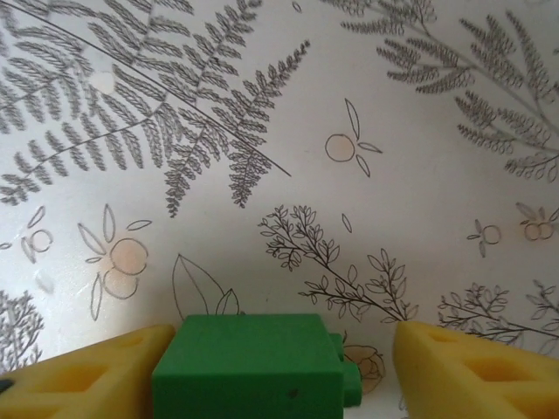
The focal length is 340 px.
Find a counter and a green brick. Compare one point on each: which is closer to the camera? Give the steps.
Counter: pixel (367, 131), depth ≈ 9.7 cm
Green brick: pixel (250, 371), depth ≈ 6.8 cm
Depths: 6.8 < 9.7
Answer: green brick
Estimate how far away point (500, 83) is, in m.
0.098
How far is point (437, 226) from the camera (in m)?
0.099
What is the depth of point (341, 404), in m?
0.068
